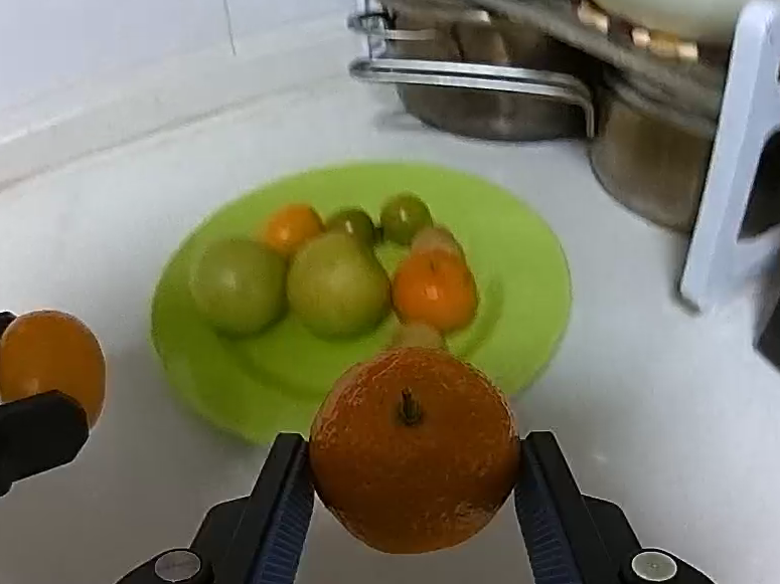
> Tell me how wide the brown fruit near (413,440) is.
A. 3.8 cm B. 2.0 cm C. 7.1 cm
A.
> quick check: the brown fruit near (413,440) or the green plate near (262,386) closer to cam?
A. the green plate B. the brown fruit
B.
> The green fruit near (240,281) width?
A. 4.8 cm B. 18.0 cm C. 34.7 cm D. 9.3 cm
A.
> the depth at the green fruit near (240,281)?
A. 57.8 cm B. 7.4 cm C. 29.1 cm D. 14.6 cm
C.
